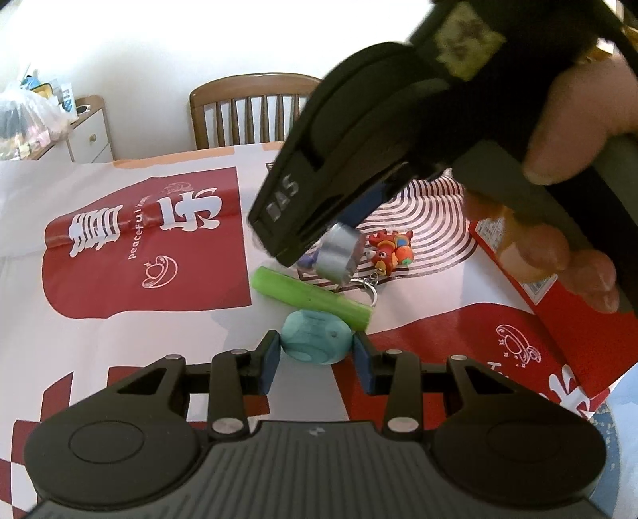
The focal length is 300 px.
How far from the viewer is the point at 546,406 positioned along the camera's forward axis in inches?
2.09

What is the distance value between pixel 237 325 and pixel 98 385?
0.098 meters

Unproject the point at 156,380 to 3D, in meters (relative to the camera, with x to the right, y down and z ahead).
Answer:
(-0.051, 0.036, 0.081)

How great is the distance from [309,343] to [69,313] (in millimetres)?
184

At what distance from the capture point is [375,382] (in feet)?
0.321

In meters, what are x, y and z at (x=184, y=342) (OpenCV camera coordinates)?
(-0.080, 0.046, 0.164)

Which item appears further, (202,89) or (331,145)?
(202,89)

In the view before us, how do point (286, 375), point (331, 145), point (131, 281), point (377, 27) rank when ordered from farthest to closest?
point (377, 27) → point (131, 281) → point (286, 375) → point (331, 145)

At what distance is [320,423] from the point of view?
60 mm

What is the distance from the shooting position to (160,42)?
25.38 inches

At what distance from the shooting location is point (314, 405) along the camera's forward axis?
0.148m

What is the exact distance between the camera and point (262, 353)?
111mm

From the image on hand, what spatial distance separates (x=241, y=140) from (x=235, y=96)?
17.5 cm

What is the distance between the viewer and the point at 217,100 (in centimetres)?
79.7

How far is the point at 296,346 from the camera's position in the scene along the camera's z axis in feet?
0.472

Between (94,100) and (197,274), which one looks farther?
(94,100)

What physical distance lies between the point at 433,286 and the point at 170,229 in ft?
0.729

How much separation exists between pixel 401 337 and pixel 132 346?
16.8cm

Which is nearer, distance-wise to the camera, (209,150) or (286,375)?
(286,375)

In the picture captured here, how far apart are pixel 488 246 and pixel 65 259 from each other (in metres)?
0.397

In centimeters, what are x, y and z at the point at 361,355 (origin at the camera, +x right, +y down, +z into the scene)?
(1.9, 3.6, 11.7)

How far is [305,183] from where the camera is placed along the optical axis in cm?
7.3

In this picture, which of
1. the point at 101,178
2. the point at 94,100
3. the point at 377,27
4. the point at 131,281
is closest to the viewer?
the point at 131,281
